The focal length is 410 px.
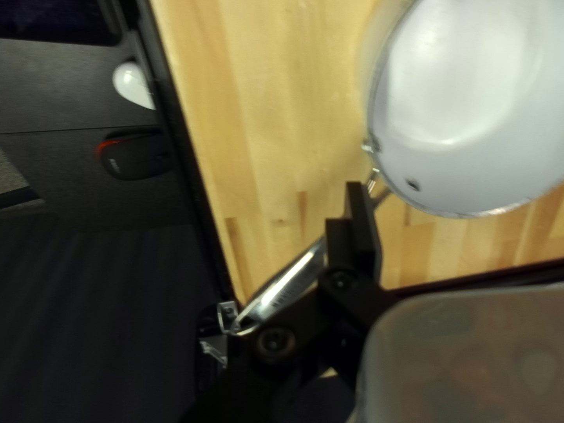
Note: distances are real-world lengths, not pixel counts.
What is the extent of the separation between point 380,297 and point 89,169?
0.587 metres

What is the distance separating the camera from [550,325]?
6.8cm

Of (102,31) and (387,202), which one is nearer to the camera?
(102,31)

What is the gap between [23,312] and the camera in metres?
1.060

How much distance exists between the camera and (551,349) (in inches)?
2.50

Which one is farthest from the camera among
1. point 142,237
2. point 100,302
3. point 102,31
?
point 142,237

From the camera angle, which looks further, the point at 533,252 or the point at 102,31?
the point at 533,252

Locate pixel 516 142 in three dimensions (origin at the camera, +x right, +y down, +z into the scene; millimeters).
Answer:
(194, -57, 329)

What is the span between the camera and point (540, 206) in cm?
42.3

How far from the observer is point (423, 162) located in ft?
1.095

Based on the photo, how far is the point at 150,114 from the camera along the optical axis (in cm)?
55.5

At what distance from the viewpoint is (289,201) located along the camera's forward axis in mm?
386

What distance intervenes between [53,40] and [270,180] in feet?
0.611

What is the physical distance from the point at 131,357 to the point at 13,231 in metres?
0.635

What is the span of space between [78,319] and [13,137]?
1.971 feet

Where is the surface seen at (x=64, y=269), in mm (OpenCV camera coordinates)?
(-576, 153, 1152)

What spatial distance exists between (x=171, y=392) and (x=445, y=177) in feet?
2.486

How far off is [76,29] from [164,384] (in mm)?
777

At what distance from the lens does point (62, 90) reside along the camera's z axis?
53.3 cm

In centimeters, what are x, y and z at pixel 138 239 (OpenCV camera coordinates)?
(-40.3, 8.0, 120.6)

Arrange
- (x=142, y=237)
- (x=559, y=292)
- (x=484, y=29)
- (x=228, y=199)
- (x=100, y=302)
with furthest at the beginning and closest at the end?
(x=142, y=237) → (x=100, y=302) → (x=228, y=199) → (x=484, y=29) → (x=559, y=292)

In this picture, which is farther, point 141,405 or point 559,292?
point 141,405

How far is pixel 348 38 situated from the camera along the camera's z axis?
303 mm
